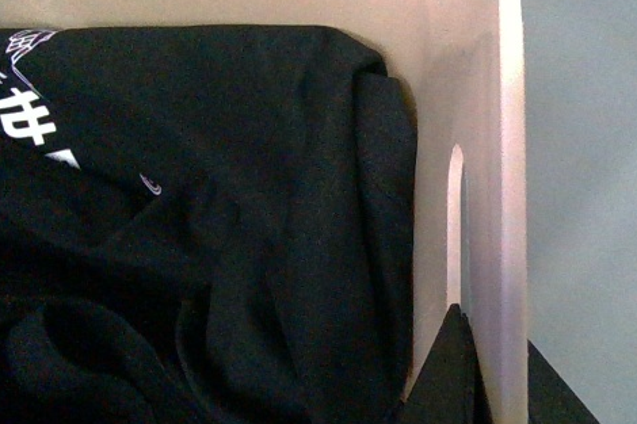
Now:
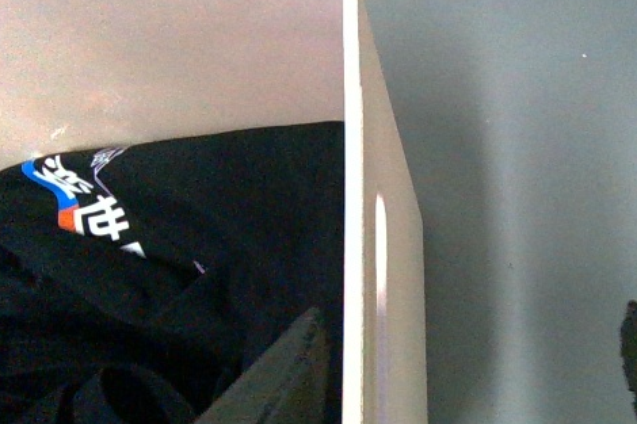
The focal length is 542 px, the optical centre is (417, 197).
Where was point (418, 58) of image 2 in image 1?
hidden
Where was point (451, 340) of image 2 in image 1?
hidden
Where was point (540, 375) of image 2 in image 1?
out of view
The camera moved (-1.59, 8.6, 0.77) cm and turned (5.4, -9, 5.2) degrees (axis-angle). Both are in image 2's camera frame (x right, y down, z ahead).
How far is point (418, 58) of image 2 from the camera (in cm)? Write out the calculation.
In image 1: hidden, so can't triangulate
Depth: about 36.9 cm
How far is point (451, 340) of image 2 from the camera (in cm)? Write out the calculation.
In image 1: hidden, so can't triangulate
Depth: about 31.4 cm
